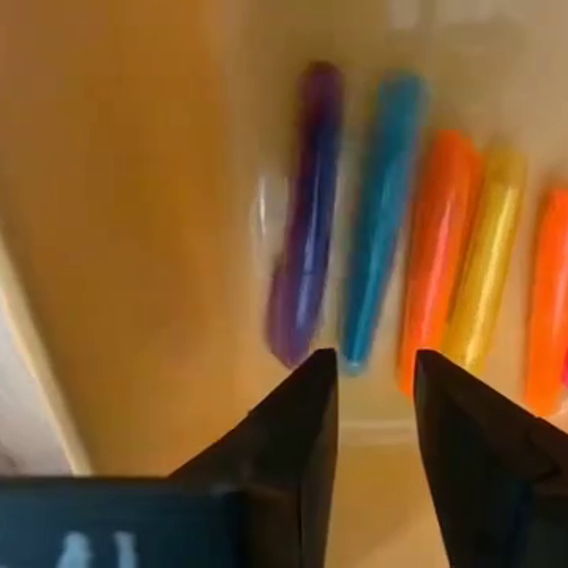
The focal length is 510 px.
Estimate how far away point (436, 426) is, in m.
0.090
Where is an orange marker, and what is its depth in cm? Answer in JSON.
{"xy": [564, 231], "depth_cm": 13.7}
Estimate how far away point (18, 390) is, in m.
0.172
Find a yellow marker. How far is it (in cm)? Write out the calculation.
Pixel: (489, 243)
Edges: (465, 255), (508, 265)
Apparent span = √((508 − 465)² + (265 − 255)²) = 44 px
Actual span ≈ 1.2 cm
Distance = focal length × actual span / apparent span = 510 × 1.2 / 44 = 13.9 cm
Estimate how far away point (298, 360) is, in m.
0.159
